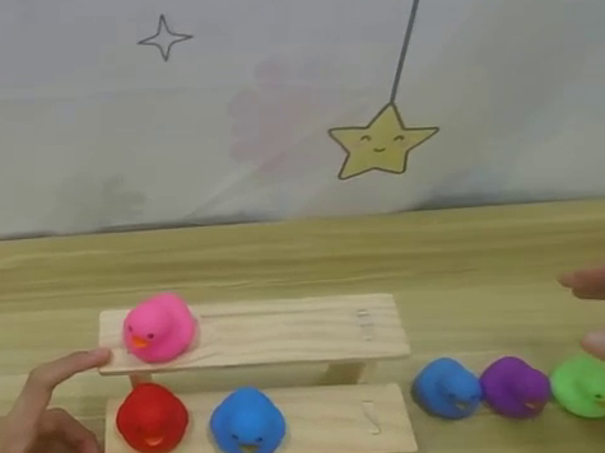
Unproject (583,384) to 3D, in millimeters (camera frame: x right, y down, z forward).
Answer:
(199, 131, 514)

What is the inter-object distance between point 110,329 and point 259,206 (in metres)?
0.283

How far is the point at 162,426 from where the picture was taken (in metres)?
0.361

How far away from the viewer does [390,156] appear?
0.609 m

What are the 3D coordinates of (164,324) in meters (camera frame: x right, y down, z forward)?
(-0.082, 0.065, 0.376)

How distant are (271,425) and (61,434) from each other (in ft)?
0.518

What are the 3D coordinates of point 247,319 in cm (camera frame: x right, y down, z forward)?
(-3.5, 6.9, 42.3)

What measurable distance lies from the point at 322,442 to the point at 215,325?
0.357 feet

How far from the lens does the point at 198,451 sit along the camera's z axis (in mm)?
387

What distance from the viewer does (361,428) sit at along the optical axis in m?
0.415

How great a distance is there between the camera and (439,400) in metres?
0.499

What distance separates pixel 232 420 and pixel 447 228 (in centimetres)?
35.1

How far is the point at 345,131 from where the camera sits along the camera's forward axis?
0.588 metres

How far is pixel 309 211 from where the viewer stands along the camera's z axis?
0.669 meters

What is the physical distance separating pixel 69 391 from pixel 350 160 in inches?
13.26

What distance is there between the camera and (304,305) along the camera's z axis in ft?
1.443

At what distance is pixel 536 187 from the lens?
0.680 m
